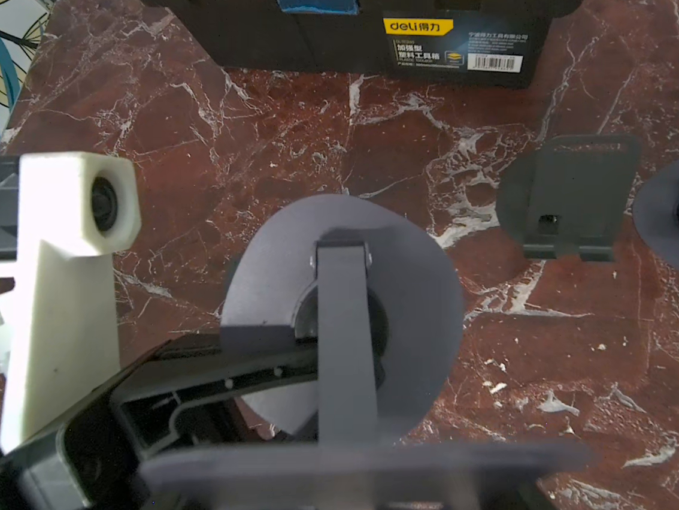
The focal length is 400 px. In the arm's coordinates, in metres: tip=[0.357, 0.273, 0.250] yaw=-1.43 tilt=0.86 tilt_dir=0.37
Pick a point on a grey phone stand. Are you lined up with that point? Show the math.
Grey phone stand: at (341, 345)
Going straight down, the gripper lands at: (382, 442)
Gap right in the image ≈ -0.003 m
Gap up in the image ≈ 0.026 m
Image right, in the arm's axes = (cos(yaw), sin(yaw)) = (cos(-1.43), sin(-1.43)) = (0.140, -0.990)
Image up, in the arm's axes = (-sin(yaw), cos(yaw)) = (0.990, 0.140)
Move = gap right · image right + gap up · image up = -0.003 · (0.140, -0.990) + 0.026 · (0.990, 0.140) = (0.025, 0.007) m
Goal = tip + move = (0.357, 0.273) + (0.025, 0.007) = (0.382, 0.280) m
Length of the move = √(0.025² + 0.007²) = 0.026 m
Lined up (within 0.02 m)? 0.026 ≥ 0.02, so no
